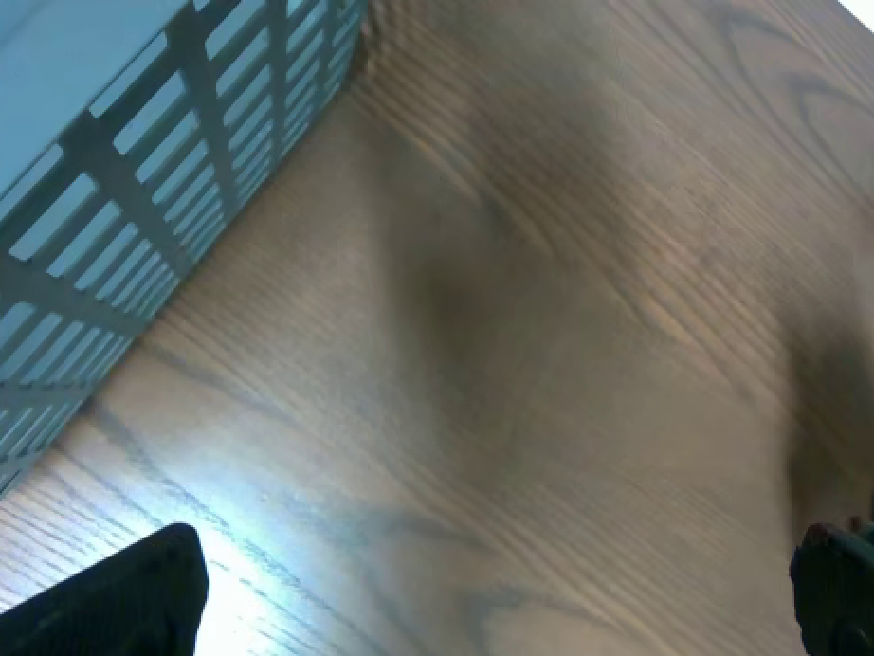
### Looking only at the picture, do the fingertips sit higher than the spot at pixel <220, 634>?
yes

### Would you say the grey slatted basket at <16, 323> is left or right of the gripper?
left

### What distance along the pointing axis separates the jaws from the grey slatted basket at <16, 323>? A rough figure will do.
10 centimetres

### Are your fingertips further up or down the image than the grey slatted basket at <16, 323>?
down

